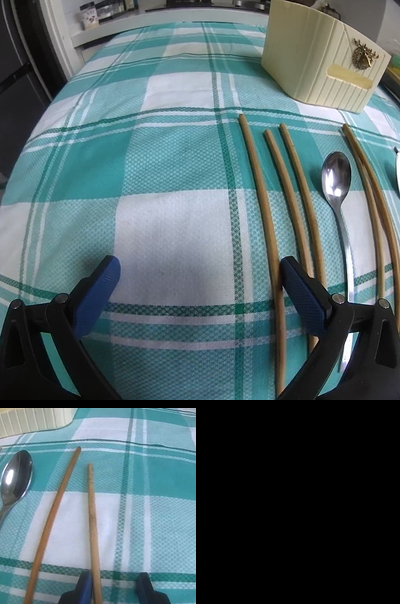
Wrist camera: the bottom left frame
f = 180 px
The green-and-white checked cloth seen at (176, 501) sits 162mm from the camera.
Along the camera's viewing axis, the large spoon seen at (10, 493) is 168mm out.
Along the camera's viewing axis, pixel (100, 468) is 197mm out.
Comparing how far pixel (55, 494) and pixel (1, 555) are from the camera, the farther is pixel (55, 494).
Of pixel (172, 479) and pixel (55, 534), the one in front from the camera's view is pixel (55, 534).
